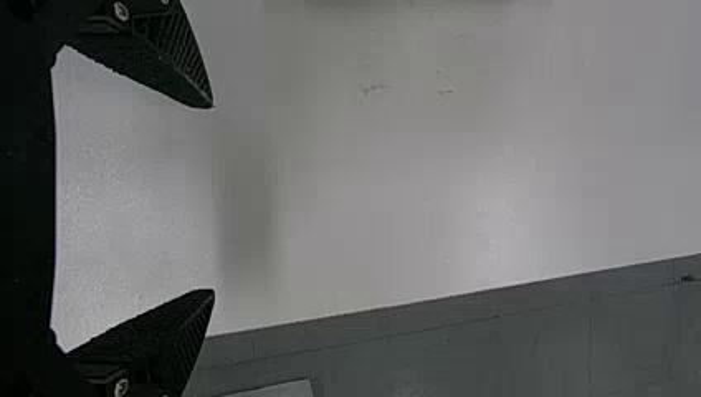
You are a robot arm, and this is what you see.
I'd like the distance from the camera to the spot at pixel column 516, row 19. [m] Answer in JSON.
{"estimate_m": 0.242}
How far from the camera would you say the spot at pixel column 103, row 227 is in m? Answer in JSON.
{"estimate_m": 0.189}
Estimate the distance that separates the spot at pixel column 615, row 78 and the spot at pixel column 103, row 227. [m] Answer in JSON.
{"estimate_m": 0.353}
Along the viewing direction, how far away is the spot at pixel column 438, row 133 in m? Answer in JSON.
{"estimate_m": 0.234}
